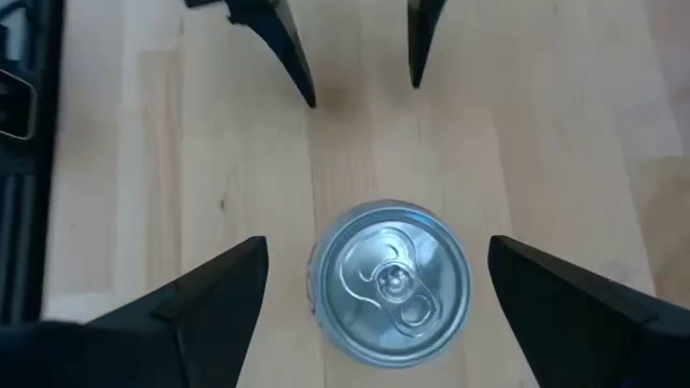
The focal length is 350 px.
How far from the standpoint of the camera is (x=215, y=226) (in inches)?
9.60

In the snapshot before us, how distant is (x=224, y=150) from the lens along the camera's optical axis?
0.835 feet

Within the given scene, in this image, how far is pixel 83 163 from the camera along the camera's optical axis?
25.3 cm

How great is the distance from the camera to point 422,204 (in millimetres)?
247

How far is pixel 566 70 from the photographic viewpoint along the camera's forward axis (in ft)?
0.880

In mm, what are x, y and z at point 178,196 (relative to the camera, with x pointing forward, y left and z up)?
(248, 117, -2)

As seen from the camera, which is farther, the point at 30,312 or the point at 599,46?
the point at 599,46

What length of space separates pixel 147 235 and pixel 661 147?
1.236 feet

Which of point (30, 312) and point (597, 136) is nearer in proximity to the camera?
point (30, 312)

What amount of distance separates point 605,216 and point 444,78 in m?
0.152

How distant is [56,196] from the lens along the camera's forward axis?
9.76 inches

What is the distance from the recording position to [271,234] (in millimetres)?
243

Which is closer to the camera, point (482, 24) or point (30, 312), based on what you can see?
point (30, 312)

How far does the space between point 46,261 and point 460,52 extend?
0.335 metres

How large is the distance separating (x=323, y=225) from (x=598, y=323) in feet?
0.617

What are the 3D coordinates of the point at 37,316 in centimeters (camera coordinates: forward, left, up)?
(23.1, 20.4, -8.1)

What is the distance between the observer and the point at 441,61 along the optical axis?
0.883 ft

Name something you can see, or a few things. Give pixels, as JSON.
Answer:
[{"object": "silver Diet Coke can", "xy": [390, 277]}]
